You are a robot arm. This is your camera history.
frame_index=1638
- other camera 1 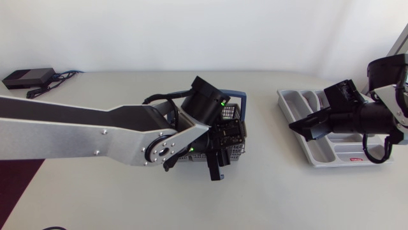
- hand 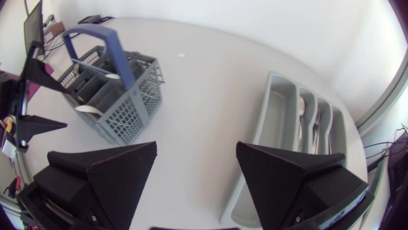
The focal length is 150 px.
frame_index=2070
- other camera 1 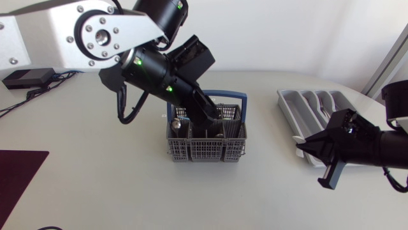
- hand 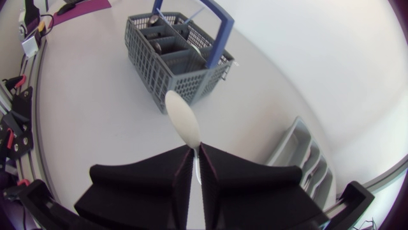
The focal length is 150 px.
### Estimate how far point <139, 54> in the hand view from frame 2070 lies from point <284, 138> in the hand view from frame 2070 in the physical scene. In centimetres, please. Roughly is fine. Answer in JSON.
{"result_cm": 39}

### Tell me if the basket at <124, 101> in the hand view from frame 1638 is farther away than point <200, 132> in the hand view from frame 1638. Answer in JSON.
{"result": false}

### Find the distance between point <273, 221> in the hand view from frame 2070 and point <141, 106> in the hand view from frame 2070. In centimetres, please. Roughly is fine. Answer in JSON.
{"result_cm": 30}

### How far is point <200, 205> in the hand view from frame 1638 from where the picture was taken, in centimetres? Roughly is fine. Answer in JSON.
{"result_cm": 21}

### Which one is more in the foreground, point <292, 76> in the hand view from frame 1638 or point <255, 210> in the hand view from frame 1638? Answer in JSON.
{"result": "point <255, 210> in the hand view from frame 1638"}

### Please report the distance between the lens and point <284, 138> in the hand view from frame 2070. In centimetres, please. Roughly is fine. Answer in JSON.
{"result_cm": 32}

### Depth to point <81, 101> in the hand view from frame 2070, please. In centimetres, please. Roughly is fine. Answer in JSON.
{"result_cm": 24}

